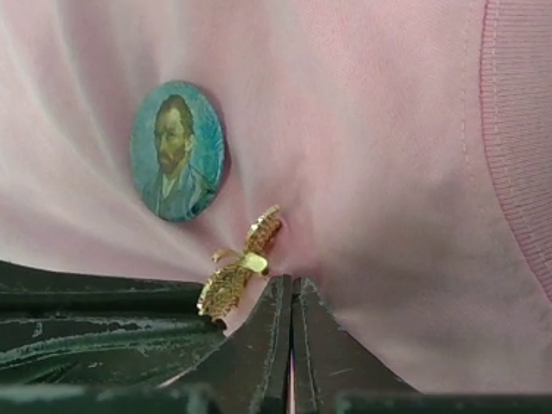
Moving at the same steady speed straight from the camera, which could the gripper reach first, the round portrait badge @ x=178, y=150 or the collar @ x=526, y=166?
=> the collar
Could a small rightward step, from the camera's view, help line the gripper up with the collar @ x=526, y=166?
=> yes
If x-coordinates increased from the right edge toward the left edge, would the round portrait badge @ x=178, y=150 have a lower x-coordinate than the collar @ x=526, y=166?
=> no
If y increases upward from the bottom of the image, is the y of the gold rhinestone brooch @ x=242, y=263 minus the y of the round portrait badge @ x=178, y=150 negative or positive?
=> negative
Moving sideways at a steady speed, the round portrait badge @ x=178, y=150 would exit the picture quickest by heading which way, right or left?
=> left
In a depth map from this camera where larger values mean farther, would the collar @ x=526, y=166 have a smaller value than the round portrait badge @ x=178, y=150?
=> yes
